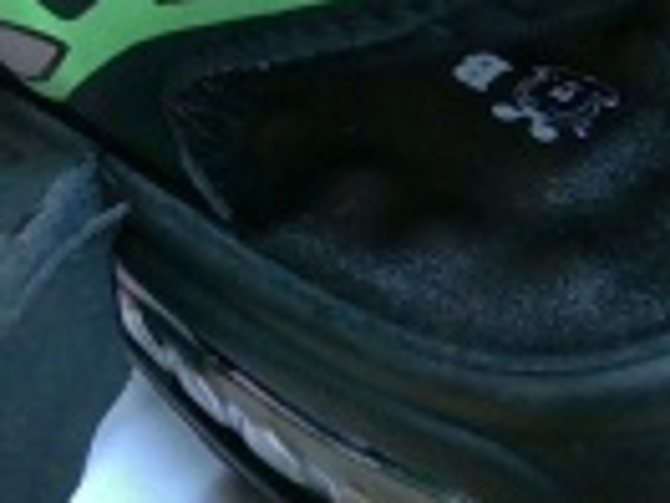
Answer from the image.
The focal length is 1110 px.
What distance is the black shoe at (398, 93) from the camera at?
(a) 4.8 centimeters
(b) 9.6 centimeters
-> (b)
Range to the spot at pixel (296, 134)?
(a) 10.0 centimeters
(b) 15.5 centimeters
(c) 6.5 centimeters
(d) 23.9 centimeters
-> (a)
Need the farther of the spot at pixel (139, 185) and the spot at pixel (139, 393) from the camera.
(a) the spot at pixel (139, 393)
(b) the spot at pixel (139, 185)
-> (a)
